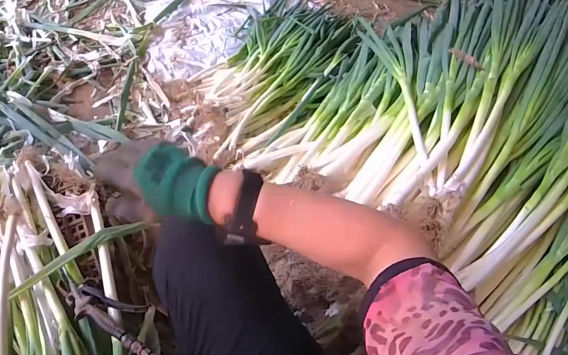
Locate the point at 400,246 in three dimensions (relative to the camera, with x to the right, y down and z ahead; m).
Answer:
(0.118, 0.068, 0.339)

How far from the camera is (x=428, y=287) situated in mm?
271

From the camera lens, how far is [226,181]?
1.263 ft

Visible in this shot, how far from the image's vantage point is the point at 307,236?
373mm

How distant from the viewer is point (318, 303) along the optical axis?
0.82 metres

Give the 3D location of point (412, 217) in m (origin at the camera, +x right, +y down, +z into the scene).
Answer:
(0.232, 0.073, 0.608)

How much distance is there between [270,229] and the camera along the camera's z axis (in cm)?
37.8

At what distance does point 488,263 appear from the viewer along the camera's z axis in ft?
2.01

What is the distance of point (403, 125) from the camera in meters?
0.79

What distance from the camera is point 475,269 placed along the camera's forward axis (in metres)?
0.61

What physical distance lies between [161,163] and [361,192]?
1.481 ft

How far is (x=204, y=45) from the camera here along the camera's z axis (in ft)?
4.12

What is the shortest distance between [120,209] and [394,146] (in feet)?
1.92

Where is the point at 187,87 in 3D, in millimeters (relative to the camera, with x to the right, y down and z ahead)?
(-312, -294, 1115)
